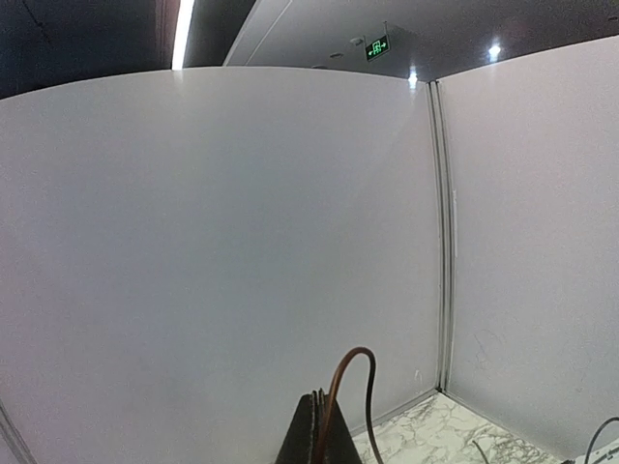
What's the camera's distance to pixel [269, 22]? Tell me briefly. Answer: Relative to the camera, pixel [269, 22] sits at a depth of 220 centimeters.
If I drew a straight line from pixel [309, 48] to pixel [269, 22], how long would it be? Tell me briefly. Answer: The direct distance between pixel [309, 48] and pixel [269, 22] works out to 60 centimeters.
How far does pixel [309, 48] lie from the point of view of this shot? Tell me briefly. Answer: The camera sees pixel [309, 48] at a depth of 270 centimeters.
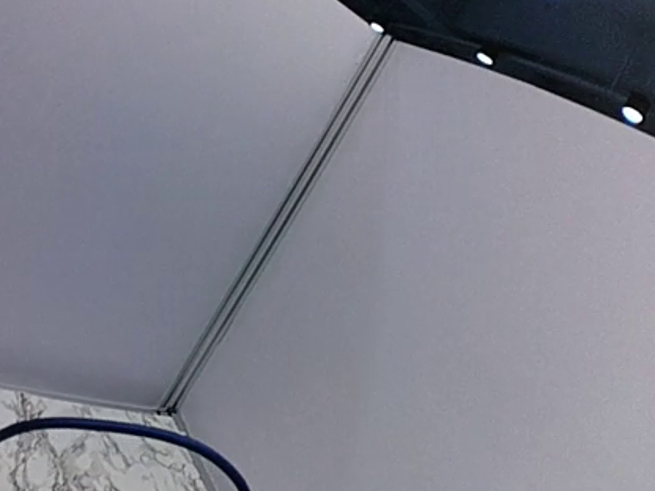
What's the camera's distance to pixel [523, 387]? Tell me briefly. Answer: Relative to the camera, pixel [523, 387] sits at a depth of 68 centimeters.
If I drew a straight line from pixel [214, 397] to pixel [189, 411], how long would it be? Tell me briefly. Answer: The direct distance between pixel [214, 397] and pixel [189, 411] works out to 10 centimeters.
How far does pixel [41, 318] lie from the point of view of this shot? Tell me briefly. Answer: The camera sees pixel [41, 318] at a depth of 94 centimeters.
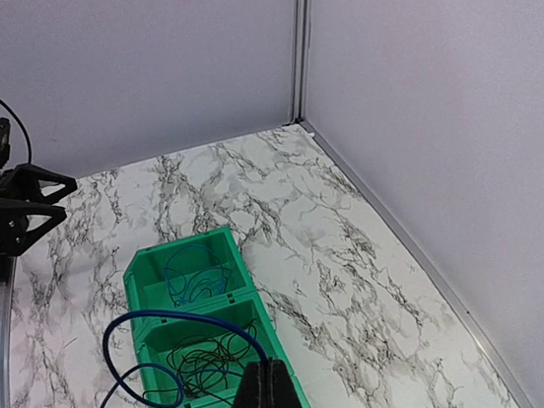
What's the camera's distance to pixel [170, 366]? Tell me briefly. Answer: Relative to the camera, pixel [170, 366] sits at a depth of 40 centimeters.
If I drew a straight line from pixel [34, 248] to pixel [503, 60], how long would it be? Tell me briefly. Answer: The direct distance between pixel [34, 248] and pixel [503, 60] works out to 83 centimeters.
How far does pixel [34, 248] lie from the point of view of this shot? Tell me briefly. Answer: The camera sees pixel [34, 248] at a depth of 55 centimeters.
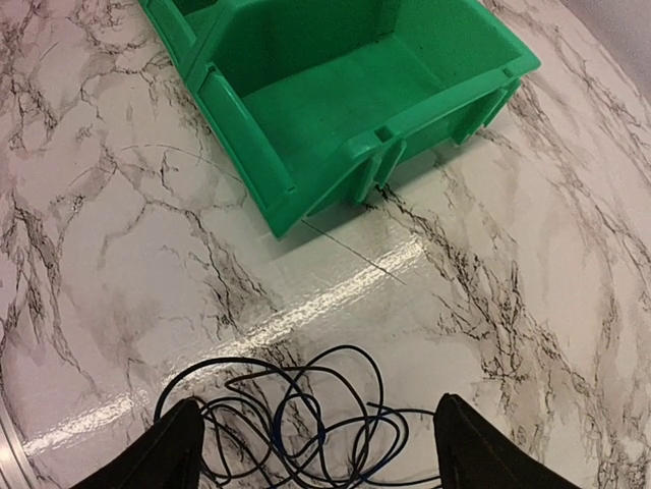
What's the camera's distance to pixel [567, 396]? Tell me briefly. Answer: Relative to the camera, pixel [567, 396] sits at a depth of 18 centimeters.
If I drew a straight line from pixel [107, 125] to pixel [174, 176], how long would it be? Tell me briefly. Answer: The direct distance between pixel [107, 125] and pixel [174, 176] works out to 8 centimeters.
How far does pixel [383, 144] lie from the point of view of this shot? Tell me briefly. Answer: The camera sees pixel [383, 144] at a depth of 14 centimeters.
